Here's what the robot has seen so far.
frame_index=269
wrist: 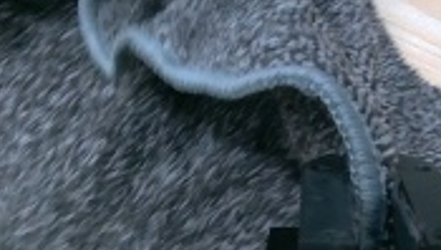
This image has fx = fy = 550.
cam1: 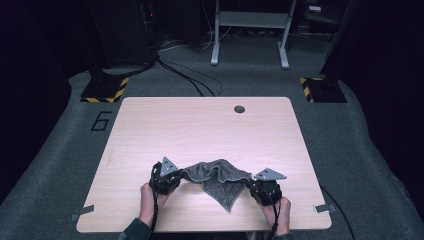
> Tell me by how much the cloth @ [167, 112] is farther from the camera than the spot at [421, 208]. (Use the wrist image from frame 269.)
9.2 centimeters.
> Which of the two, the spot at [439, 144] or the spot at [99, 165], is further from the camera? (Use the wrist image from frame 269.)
The spot at [99, 165].
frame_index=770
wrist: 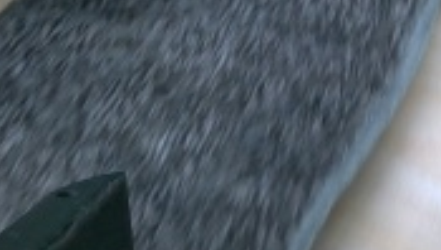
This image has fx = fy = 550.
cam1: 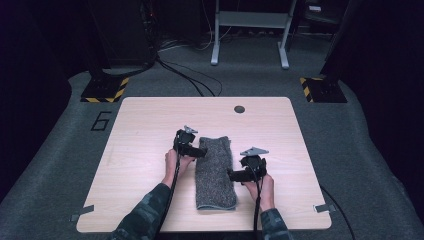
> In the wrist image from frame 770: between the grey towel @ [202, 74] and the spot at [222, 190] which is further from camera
The grey towel @ [202, 74].
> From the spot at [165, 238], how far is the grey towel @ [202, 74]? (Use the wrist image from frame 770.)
5.5 centimeters.
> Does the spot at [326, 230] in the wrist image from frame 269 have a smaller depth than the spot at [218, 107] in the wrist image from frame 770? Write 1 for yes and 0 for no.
1
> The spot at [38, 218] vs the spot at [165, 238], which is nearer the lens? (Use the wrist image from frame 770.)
The spot at [38, 218].
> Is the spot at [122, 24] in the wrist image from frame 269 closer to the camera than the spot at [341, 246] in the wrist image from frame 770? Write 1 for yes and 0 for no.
0
